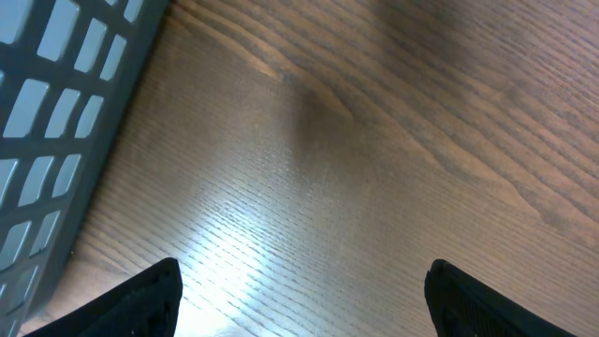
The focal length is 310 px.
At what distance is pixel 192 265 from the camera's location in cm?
22.9

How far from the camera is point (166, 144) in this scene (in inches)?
8.88

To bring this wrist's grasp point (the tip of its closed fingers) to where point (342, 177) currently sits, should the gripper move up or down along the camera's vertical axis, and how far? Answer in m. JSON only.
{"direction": "up", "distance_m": 0.028}

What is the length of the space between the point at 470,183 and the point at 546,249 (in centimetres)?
7.8

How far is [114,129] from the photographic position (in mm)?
214

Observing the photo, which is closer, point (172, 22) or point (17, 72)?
point (17, 72)

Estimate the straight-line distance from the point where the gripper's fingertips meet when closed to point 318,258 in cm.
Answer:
13.8

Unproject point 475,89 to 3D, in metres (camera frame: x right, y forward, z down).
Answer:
(0.128, 0.223, -0.059)

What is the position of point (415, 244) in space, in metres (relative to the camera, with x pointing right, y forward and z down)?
(0.085, 0.228, 0.057)

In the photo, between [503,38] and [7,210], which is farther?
[503,38]

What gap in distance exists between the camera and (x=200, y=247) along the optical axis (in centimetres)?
22.9

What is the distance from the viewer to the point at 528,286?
0.750 ft

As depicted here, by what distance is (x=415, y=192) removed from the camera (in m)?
0.226

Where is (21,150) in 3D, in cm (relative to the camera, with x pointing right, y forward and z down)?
(-12.4, 13.4, -0.8)

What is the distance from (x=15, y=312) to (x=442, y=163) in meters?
0.294

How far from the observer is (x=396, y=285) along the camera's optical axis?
22.9cm

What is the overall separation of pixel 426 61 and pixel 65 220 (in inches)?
10.67

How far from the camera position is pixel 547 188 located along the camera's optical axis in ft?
0.740

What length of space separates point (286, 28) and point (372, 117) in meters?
0.090

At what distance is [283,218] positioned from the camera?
227 millimetres

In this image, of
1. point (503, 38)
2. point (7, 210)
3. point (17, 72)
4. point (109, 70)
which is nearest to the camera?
point (17, 72)

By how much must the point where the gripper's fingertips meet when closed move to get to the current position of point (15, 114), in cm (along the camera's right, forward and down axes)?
(-11.6, 2.7, -5.6)

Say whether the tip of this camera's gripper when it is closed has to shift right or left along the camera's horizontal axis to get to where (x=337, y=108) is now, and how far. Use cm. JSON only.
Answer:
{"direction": "right", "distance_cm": 2.7}

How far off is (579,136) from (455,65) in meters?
0.107

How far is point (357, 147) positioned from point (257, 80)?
88 millimetres

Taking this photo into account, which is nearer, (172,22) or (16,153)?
(16,153)

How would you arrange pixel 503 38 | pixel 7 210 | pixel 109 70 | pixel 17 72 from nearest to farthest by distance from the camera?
pixel 17 72
pixel 7 210
pixel 109 70
pixel 503 38
